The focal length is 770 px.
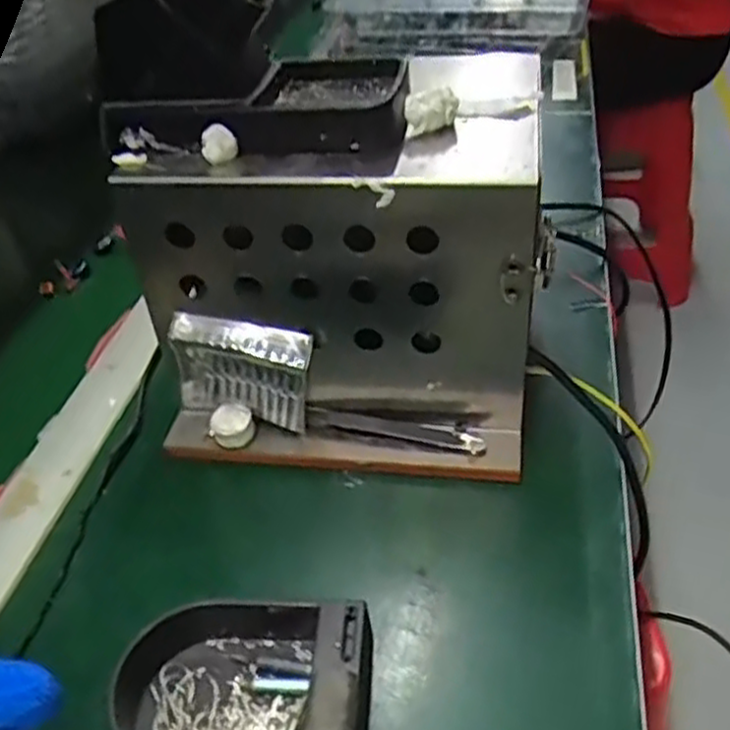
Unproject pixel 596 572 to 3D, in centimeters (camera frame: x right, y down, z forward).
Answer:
(10.9, 9.7, 36.3)

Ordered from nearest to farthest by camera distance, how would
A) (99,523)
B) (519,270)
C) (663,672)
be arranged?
(519,270) < (99,523) < (663,672)

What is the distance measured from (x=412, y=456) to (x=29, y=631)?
206 mm

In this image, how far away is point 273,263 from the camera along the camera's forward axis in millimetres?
381

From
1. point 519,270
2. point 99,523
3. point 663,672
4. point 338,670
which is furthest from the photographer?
point 663,672

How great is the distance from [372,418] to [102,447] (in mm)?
159

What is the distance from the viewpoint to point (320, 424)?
432 mm

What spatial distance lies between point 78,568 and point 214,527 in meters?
0.069

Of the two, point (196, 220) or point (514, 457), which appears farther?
point (514, 457)

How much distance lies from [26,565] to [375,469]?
18.5 centimetres

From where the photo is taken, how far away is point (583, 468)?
1.338 ft

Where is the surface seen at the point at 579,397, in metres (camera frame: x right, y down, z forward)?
(0.112, 0.017, 0.404)

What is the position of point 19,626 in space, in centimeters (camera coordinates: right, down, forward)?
(-16.2, 12.3, 36.3)

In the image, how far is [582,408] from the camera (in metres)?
0.405

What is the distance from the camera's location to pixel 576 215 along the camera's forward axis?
62.0 centimetres

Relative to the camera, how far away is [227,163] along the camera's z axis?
0.367 metres

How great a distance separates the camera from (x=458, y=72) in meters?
0.437

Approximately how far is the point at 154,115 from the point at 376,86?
4.41 inches

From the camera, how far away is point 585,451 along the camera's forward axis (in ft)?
1.340

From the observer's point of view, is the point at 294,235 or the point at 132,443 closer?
the point at 294,235

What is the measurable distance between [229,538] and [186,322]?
11.5 centimetres

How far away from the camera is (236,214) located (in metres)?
0.364

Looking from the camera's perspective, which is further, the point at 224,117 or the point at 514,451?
the point at 514,451
